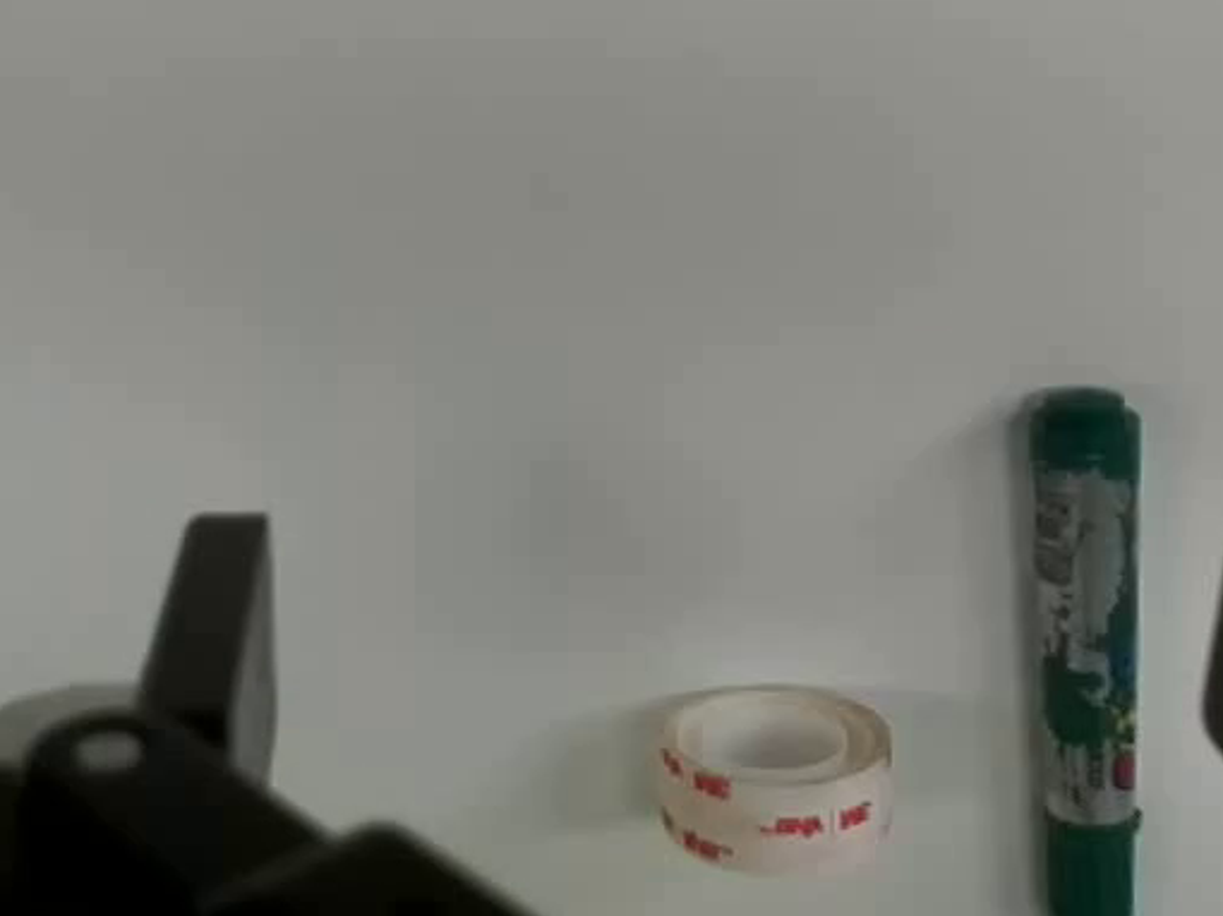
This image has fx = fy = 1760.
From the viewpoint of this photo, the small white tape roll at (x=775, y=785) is 0.319 m away.
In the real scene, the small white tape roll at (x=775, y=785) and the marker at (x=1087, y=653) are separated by 0.068 m, point to point.
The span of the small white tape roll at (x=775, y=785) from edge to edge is 0.043 m.
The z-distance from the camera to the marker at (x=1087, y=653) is 0.335 m.
